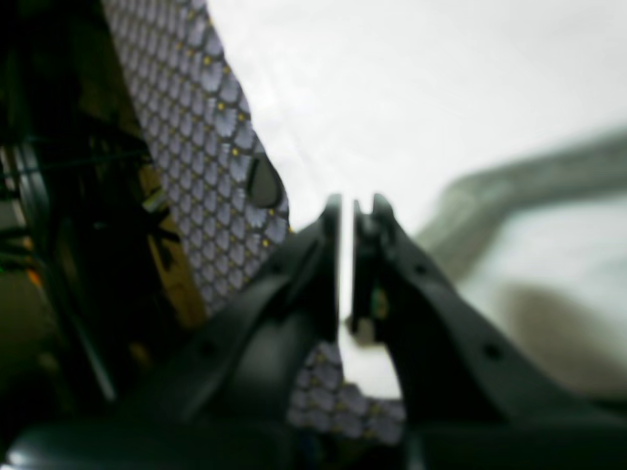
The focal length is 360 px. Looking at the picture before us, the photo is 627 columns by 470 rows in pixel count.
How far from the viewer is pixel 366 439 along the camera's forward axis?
0.253 m

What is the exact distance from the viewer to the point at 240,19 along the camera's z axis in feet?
0.843

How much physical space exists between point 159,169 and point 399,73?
0.359 metres

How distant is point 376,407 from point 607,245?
0.176m

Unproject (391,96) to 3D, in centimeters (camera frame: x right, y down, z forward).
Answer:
(3.9, -6.9, 17.5)

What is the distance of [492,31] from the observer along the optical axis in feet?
0.430

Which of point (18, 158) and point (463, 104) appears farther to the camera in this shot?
point (18, 158)

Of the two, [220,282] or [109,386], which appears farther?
[109,386]

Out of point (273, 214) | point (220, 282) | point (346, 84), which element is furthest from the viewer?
point (220, 282)

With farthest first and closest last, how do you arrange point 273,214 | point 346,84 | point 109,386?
point 109,386 > point 273,214 > point 346,84

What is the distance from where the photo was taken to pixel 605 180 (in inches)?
4.40

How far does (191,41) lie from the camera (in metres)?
0.318

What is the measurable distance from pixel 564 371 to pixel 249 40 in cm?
27.1

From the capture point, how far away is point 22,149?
57.5 centimetres

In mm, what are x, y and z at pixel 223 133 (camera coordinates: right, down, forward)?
(-74, -86, 309)

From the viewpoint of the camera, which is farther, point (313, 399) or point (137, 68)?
point (137, 68)

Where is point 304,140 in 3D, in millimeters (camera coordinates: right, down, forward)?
(-5, -62, 232)

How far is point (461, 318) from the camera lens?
0.227ft

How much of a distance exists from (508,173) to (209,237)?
0.310 metres

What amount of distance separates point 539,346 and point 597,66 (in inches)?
4.32

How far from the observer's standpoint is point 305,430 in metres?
0.320

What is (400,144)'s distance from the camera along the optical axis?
6.96 inches

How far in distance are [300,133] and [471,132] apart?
11.9 cm
